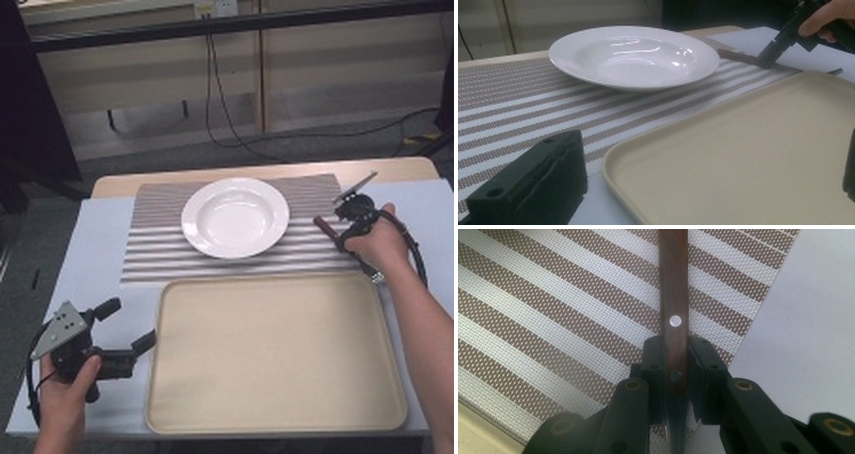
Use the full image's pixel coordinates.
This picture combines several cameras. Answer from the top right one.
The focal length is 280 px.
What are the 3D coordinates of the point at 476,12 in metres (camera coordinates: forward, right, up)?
(1.284, -0.752, 0.421)

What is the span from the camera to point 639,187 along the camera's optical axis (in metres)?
0.212

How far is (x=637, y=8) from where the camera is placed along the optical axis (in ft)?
5.784

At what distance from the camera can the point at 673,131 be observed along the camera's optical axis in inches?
10.64

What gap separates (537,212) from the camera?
69 mm

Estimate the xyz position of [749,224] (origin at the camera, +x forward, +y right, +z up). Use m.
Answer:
(0.185, 0.064, -0.077)

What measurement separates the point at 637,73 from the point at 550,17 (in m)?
1.279

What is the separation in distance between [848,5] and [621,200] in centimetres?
36.1

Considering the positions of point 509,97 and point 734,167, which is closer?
point 734,167

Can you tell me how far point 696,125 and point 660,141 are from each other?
0.047m

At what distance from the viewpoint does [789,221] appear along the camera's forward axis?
0.615ft

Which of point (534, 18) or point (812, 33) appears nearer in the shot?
point (812, 33)

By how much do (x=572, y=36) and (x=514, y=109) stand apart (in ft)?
0.485

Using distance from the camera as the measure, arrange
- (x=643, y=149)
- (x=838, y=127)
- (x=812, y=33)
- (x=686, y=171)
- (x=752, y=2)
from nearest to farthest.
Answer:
1. (x=686, y=171)
2. (x=643, y=149)
3. (x=838, y=127)
4. (x=812, y=33)
5. (x=752, y=2)

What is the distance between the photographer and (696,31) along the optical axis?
0.689 m

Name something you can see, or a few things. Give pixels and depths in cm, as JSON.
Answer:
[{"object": "tray", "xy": [775, 162], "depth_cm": 24.2}, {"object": "plate", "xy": [633, 57], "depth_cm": 42.6}]

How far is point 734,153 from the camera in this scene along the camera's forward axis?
25.0 centimetres

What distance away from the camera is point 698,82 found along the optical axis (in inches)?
15.10
